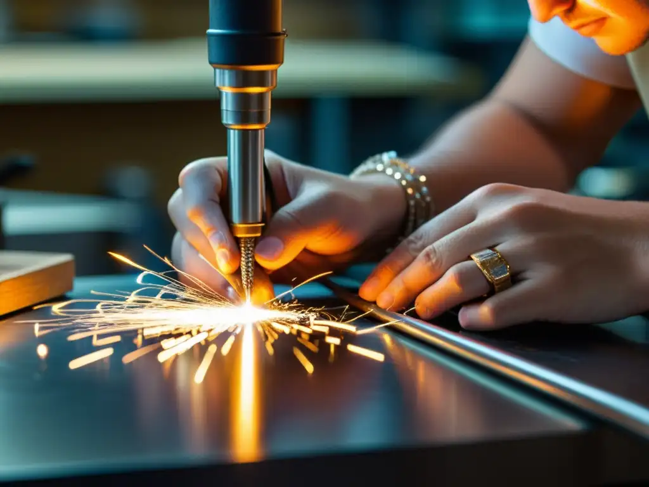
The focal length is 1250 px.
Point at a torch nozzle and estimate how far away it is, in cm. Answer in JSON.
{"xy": [247, 265], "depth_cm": 62.9}
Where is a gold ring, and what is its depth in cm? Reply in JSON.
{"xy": [494, 269], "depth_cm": 60.7}
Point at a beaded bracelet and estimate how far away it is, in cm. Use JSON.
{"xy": [407, 184], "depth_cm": 75.1}
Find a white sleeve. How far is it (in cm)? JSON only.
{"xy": [580, 54], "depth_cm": 83.1}
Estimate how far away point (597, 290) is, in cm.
60.2
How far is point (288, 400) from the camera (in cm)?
49.7
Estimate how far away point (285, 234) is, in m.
0.648
